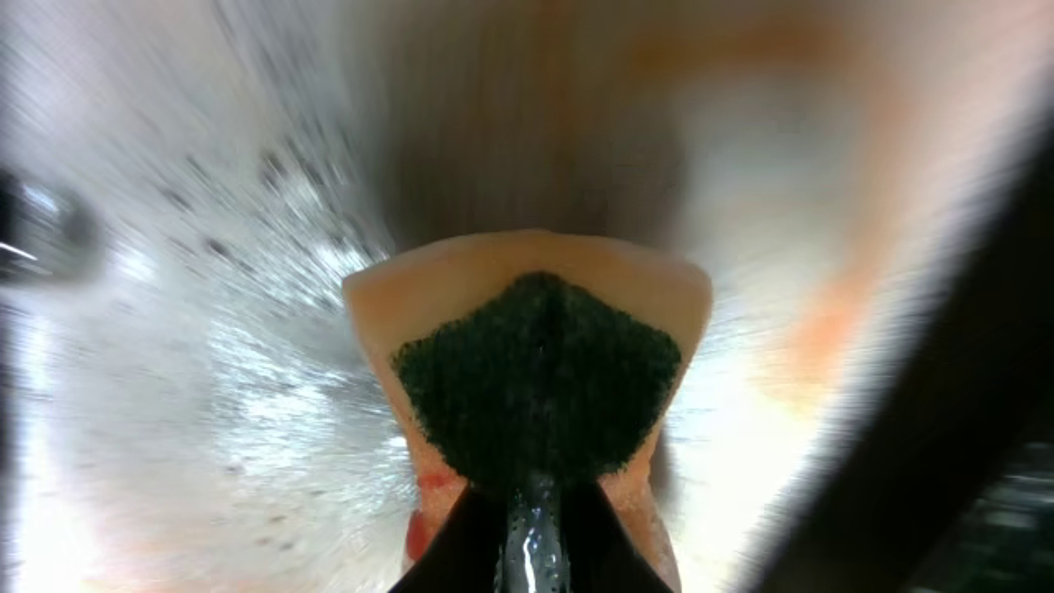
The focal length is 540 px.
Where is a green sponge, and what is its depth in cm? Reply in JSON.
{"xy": [536, 379], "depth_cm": 8.2}
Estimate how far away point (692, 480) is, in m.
0.124
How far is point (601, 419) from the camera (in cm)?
8.6
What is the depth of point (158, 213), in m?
0.101
